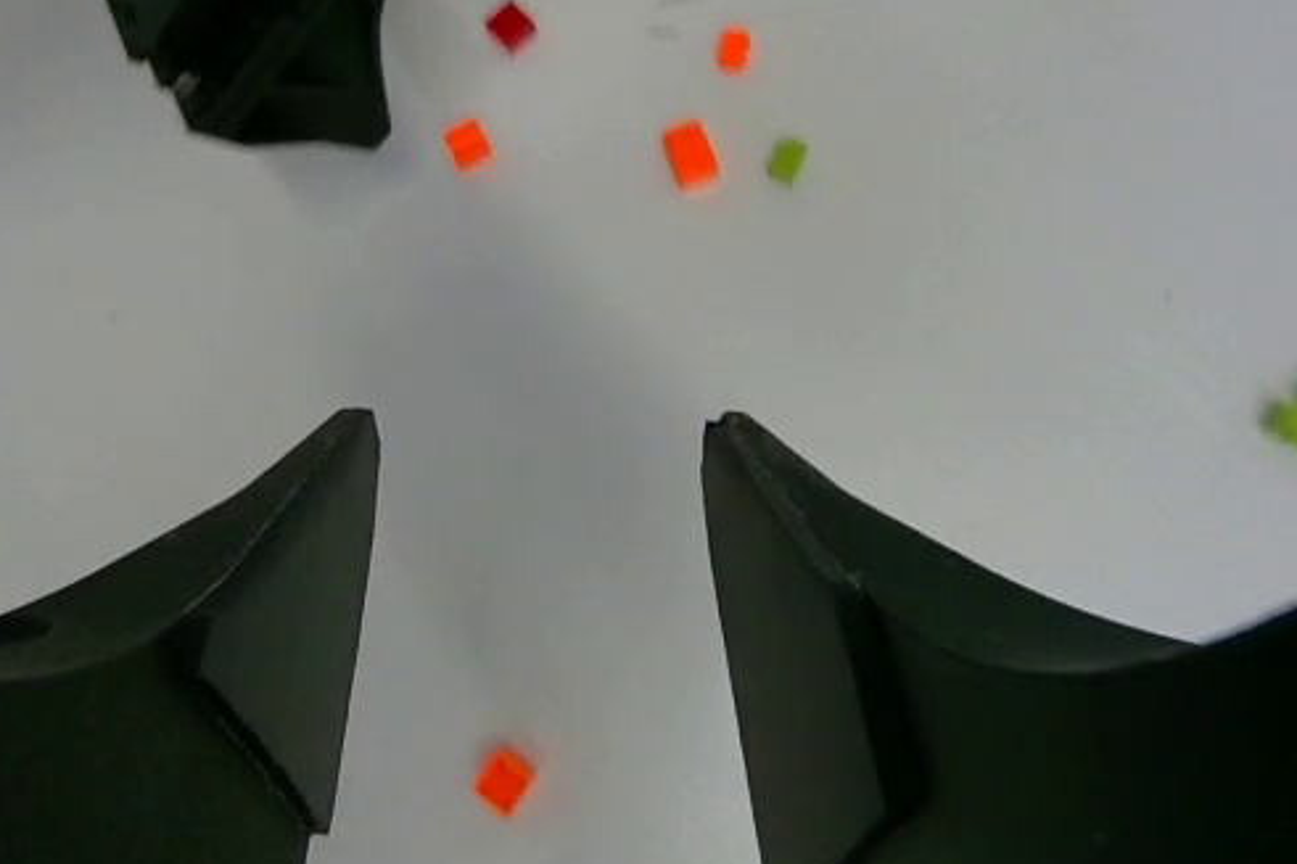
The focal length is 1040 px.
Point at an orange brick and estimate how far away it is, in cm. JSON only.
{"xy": [688, 146], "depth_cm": 41.0}
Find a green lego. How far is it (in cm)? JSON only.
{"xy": [788, 154], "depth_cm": 41.0}
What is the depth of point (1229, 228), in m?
0.380
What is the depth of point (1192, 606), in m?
0.350
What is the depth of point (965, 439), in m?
0.375
